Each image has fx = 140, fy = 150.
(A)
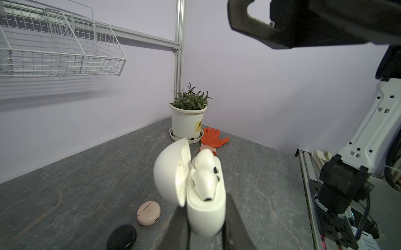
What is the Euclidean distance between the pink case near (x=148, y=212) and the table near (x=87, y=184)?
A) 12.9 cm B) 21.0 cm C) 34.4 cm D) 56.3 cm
B

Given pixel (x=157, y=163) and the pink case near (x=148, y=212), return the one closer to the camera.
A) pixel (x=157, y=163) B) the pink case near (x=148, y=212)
A

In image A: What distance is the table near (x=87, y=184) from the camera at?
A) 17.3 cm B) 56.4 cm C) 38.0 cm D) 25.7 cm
C

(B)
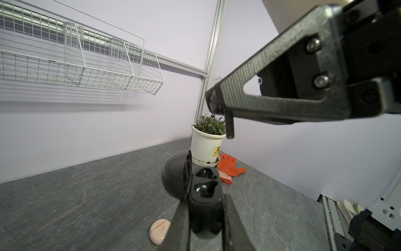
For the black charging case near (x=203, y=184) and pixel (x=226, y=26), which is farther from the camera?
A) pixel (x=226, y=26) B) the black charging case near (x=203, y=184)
A

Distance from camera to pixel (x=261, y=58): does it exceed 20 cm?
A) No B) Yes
A

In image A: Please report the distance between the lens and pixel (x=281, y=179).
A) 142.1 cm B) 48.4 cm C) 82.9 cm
B

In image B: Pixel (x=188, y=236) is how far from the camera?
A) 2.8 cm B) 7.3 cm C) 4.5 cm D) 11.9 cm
B

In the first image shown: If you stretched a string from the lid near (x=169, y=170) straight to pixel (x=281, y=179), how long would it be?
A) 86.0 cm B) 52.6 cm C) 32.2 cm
B

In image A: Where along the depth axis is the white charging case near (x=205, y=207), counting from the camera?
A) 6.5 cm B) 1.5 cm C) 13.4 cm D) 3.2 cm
A

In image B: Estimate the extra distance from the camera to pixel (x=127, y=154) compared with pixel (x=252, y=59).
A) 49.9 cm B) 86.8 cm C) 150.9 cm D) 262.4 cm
A

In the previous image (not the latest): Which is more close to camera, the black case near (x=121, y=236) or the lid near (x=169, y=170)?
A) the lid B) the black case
A

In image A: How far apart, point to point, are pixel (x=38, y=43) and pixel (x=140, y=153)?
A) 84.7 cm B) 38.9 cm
B

